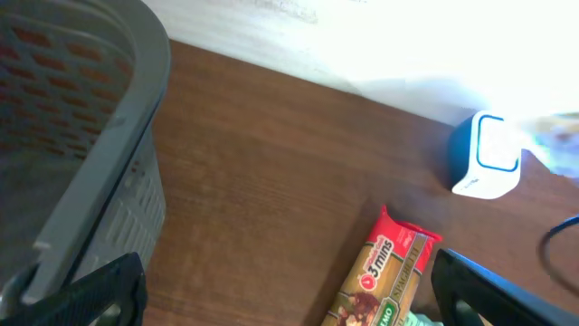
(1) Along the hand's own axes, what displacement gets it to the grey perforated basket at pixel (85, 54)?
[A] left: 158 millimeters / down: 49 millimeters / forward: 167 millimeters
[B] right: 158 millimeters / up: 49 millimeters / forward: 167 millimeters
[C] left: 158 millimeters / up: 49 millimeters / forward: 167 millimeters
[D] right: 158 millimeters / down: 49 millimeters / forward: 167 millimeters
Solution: C
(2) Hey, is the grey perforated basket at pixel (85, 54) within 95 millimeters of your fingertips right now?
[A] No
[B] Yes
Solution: A
